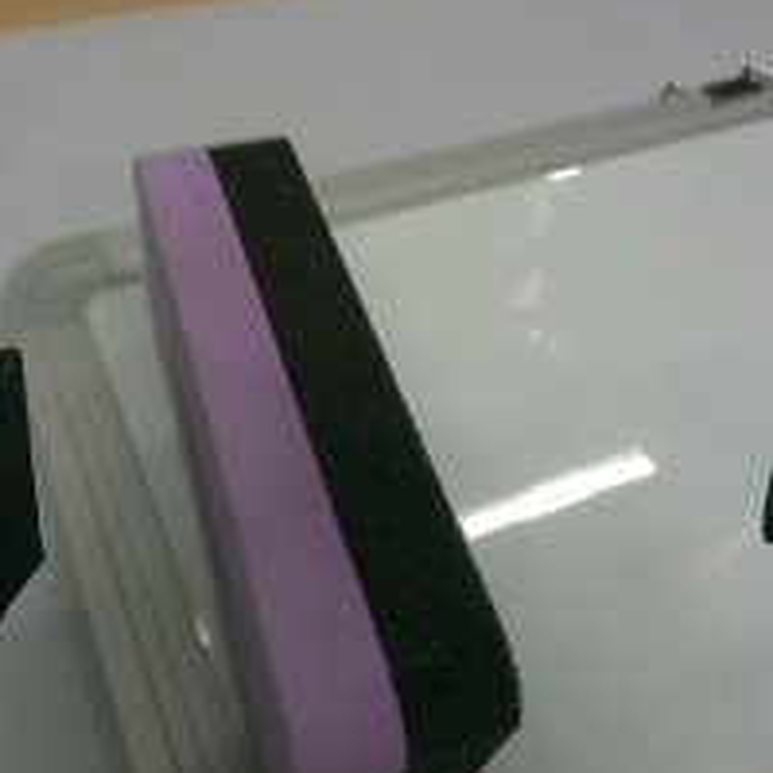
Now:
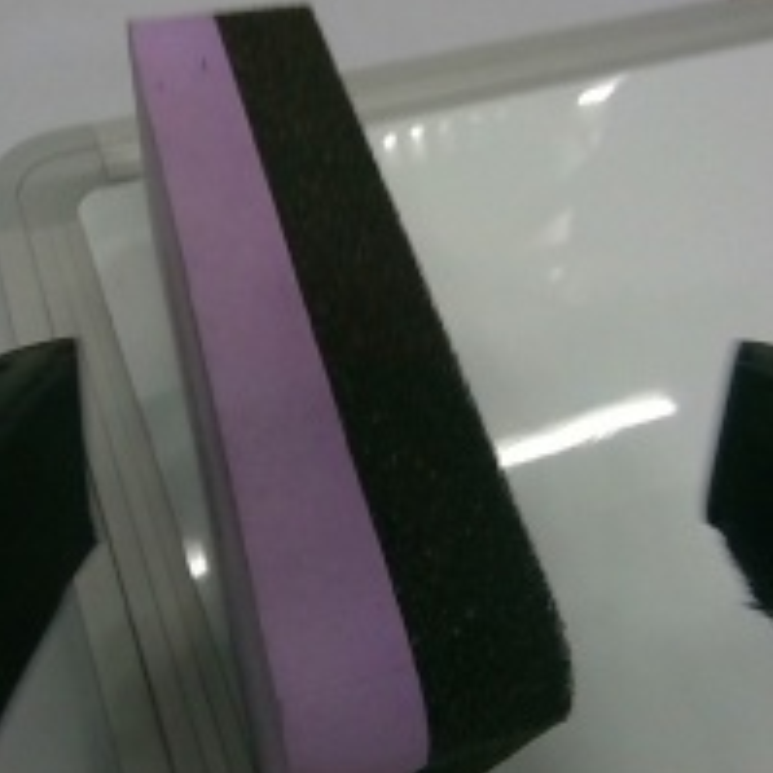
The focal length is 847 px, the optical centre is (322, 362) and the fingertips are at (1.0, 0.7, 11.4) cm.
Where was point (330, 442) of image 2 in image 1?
[318, 508]
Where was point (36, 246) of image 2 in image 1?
[50, 343]
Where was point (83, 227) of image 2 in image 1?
[91, 325]
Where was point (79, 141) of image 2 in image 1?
[85, 248]
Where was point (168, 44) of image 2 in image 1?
[169, 176]
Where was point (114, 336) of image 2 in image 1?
[122, 420]
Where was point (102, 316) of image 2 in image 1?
[111, 404]
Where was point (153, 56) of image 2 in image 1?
[157, 187]
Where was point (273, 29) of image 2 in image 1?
[258, 159]
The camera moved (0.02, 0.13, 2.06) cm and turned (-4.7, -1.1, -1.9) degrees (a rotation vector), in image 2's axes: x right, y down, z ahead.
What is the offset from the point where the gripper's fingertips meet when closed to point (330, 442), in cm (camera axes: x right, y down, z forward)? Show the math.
In image 1: (318, 508)
Lens distortion: small
Without the rotation = (318, 508) rotated by (4.7, 1.1, 1.9) degrees = (331, 437)
Shift in y = 437 − 442 = -5 px, too small to triangulate
Estimated depth ≈ 8.7 cm
Right of the camera = (x − centre x) × depth ÷ focal length = (330 − 322) × 8.7 ÷ 847 = 0.1 cm
Down from the camera = (y − centre y) × depth ÷ focal length = (442 − 362) × 8.7 ÷ 847 = 0.8 cm
From the fingertips = (right, down, depth) − fingertips = (0.1, 0.8, 8.7) − (1.0, 0.7, 11.4) = (-0.9, 0.1, -2.7) cm
Between the fingers? maybe
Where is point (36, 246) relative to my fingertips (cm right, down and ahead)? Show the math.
In image 1: (50, 343)
Lens distortion: small
Without the rotation = (50, 343) rotated by (4.7, 1.1, 1.9) degrees = (68, 265)
Shift in x = 68 − 36 = 32 px
Pixels from centre = 68 − 322 = -254 px
Depth = (focal length × move right − pixels from centre × move ahead) ÷ shift = (847 × 0.02 − (-254) × 2.06) ÷ 32 = (16.94 − (-523.24)) ÷ 32 = 540.18 ÷ 32 = 16.9 cm
Right of the camera = (x − centre x) × depth ÷ focal length = (36 − 322) × 16.9 ÷ 847 = -5.7 cm
Down from the camera = (y − centre y) × depth ÷ focal length = (246 − 362) × 16.9 ÷ 847 = -2.3 cm
From the fingertips = (right, down, depth) − fingertips = (-5.7, -2.3, 16.9) − (1.0, 0.7, 11.4) = (-6.7, -3.0, 5.5) cm
Between the fingers? no
